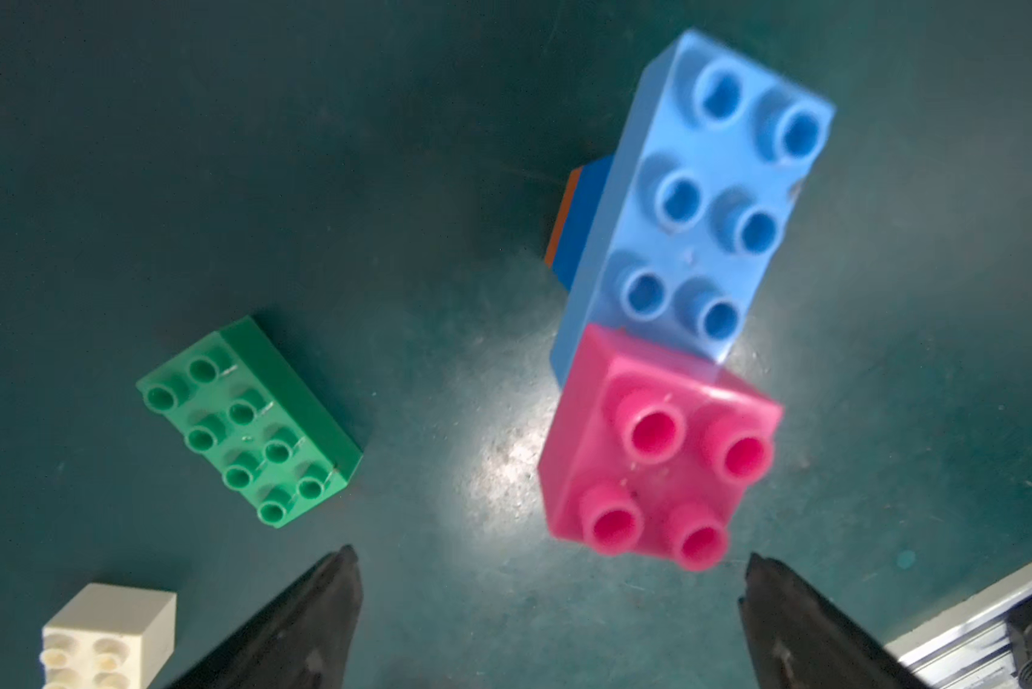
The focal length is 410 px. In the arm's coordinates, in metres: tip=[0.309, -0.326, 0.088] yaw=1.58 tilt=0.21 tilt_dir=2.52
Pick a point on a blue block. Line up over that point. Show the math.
Blue block: pixel (725, 132)
Where the gripper would land: (531, 430)
Offset right in the image ≈ 0.031 m
Offset up in the image ≈ 0.090 m
Image right, in the arm's axes = (cos(yaw), sin(yaw)) = (cos(1.58), sin(1.58)) = (-0.009, 1.000)
Image up, in the arm's axes = (-sin(yaw), cos(yaw)) = (-1.000, -0.009)
Move = offset right × image right + offset up × image up = 0.031 × (-0.009, 1.000) + 0.090 × (-1.000, -0.009) = (-0.090, 0.030) m
Target = tip + move = (0.309, -0.326) + (-0.090, 0.030) = (0.219, -0.296) m
Distance to move = √((-0.090)² + 0.030²) = 0.095 m
Lined up before the move (within 0.02 m)? 0.095 ≥ 0.02, so no
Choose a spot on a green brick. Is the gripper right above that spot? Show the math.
Green brick: pixel (229, 392)
Where the gripper would land: (531, 430)
Offset right in the image ≈ -0.097 m
Offset up in the image ≈ 0.028 m
Image right, in the arm's axes = (cos(yaw), sin(yaw)) = (cos(1.58), sin(1.58)) = (-0.009, 1.000)
Image up, in the arm's axes = (-sin(yaw), cos(yaw)) = (-1.000, -0.009)
Move = offset right × image right + offset up × image up = -0.097 × (-0.009, 1.000) + 0.028 × (-1.000, -0.009) = (-0.027, -0.097) m
Target = tip + move = (0.309, -0.326) + (-0.027, -0.097) = (0.282, -0.423) m
Distance to move = √((-0.027)² + (-0.097)²) = 0.101 m
Lined up (within 0.02 m)? 0.101 ≥ 0.02, so no
